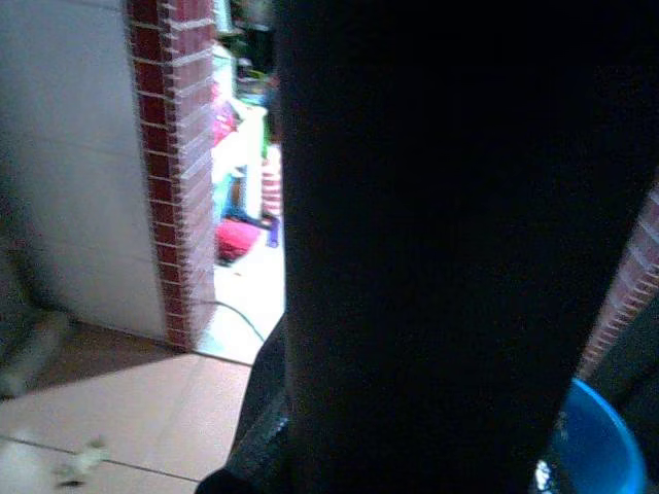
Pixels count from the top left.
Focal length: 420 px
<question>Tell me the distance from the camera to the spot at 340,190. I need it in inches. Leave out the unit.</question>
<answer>2.4</answer>
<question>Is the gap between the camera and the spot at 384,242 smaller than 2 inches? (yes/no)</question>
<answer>no</answer>
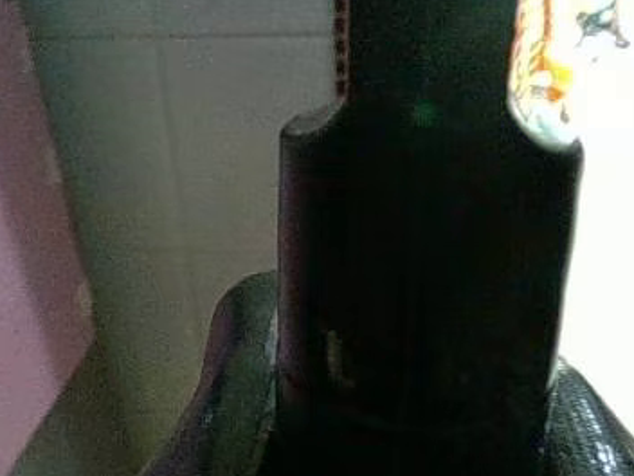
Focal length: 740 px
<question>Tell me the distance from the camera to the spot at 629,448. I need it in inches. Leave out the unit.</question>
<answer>2.4</answer>
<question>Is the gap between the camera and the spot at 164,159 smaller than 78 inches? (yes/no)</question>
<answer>yes</answer>
